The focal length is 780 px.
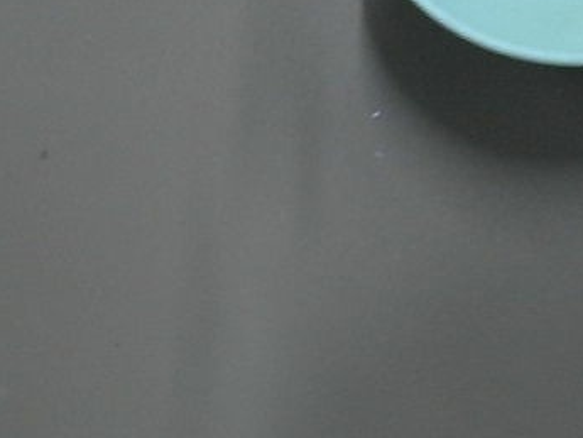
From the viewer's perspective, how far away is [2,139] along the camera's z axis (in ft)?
1.045

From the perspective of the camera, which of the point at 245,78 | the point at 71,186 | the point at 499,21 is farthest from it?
the point at 71,186

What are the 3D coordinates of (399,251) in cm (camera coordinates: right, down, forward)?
(3.8, 1.1, 27.4)

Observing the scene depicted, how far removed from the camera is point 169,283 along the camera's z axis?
0.299m

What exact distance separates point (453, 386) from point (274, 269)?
2.95 inches

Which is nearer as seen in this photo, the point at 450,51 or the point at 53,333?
the point at 450,51

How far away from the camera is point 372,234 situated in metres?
0.277

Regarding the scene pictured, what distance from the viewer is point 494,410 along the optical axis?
266mm

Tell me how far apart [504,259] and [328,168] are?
0.228ft

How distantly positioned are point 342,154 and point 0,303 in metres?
0.148

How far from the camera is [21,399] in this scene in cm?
31.7

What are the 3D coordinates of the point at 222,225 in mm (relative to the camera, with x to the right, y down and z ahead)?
(-25, 2, 293)

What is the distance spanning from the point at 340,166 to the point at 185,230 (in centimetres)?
6.4

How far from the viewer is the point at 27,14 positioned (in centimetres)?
31.5

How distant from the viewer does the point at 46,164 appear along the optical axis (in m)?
0.313

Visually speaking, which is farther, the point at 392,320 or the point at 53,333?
the point at 53,333

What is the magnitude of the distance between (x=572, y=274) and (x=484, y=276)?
2.9 cm

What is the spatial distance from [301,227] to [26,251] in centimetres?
11.2

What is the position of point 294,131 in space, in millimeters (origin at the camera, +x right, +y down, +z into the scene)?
(1, -32, 284)

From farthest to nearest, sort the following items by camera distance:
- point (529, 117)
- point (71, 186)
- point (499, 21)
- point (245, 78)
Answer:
1. point (71, 186)
2. point (245, 78)
3. point (529, 117)
4. point (499, 21)

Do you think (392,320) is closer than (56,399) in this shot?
Yes

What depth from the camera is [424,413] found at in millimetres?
273

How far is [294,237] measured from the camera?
0.935 feet
